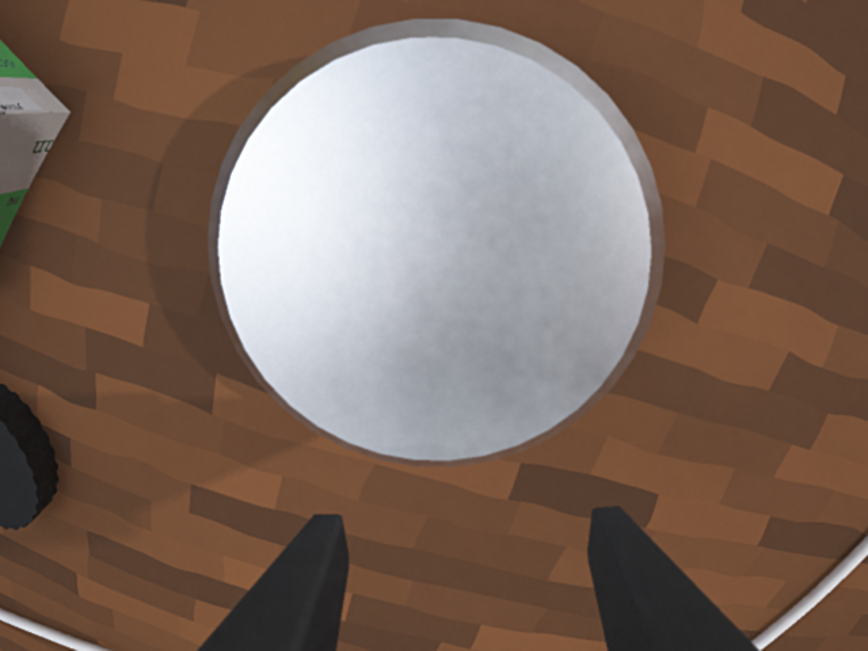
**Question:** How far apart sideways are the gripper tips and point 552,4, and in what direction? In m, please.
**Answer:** 0.020 right

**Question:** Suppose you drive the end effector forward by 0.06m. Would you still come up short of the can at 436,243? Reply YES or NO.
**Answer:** NO

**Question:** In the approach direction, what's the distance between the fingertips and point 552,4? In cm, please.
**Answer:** 6.5

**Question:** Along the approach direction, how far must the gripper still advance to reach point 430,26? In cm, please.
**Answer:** 3.2

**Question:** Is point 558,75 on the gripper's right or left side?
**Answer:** right

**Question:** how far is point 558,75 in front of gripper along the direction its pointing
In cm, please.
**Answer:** 2.9

